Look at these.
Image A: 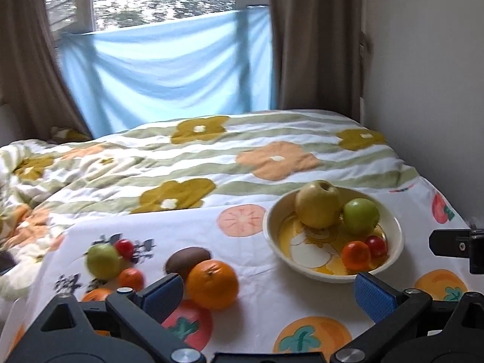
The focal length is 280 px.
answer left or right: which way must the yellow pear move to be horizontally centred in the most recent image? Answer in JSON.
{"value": "left"}
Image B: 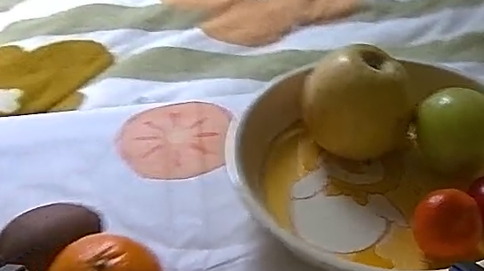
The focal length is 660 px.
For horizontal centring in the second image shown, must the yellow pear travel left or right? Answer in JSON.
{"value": "left"}
